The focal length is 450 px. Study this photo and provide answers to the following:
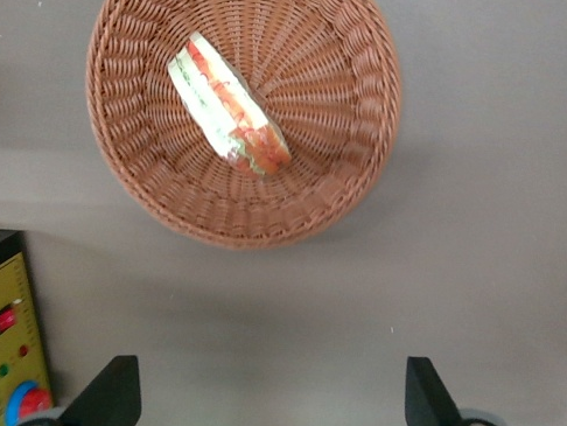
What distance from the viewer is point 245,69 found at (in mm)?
458

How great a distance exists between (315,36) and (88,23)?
0.231 meters

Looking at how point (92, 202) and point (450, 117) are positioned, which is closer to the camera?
point (450, 117)

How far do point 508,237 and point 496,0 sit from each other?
9.78 inches

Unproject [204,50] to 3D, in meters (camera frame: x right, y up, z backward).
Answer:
(-0.071, 0.147, -0.417)

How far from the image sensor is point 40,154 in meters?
0.522

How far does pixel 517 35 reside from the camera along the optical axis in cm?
42.9

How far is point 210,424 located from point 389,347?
0.273 m

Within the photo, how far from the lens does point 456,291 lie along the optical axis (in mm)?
525

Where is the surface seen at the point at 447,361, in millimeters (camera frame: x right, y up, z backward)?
(208, -188, -558)

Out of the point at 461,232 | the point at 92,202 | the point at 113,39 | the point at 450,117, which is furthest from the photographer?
the point at 92,202

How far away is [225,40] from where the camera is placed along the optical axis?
44.9 centimetres

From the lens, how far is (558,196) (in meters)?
0.476

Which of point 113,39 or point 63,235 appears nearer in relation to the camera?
point 113,39

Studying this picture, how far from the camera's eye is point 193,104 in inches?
15.79

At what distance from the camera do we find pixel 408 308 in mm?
539

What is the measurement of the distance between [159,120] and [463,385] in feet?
1.609

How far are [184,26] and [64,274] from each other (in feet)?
1.094

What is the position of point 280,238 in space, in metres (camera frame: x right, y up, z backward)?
(-0.002, -0.026, -0.462)

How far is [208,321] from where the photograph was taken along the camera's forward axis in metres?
0.572

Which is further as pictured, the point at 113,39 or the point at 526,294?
the point at 526,294

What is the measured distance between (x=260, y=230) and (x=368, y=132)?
0.148 metres

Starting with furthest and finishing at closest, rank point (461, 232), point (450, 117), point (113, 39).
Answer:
point (461, 232), point (450, 117), point (113, 39)
